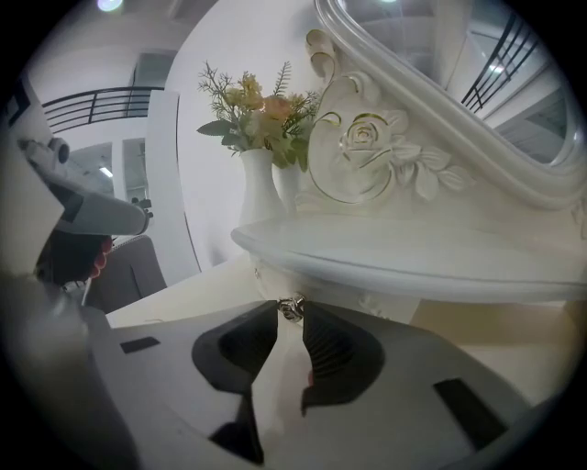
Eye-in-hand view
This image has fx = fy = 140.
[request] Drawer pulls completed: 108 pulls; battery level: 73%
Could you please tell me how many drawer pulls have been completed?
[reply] 108 drawer pulls have been completed.
[request] Need depth of pixel (345, 276) from the camera.
[reply] approximately 66 mm
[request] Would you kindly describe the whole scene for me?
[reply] A white dressing table with carved floral decoration and a framed mirror fills much of the view, with flowers in a white vase on its left side. In the foreground, two dark gripper fingers meet around a small metallic knob. Behind it on the left are white walls and a dark railing higher up.
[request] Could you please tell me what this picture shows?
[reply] A gripper with two dark fingers is at a small metallic knob on a white dressing table with an ornate mirror and a vase of flowers.
[request] Give me the depth of the point seen at (414, 257).
[reply] approximately 61 mm
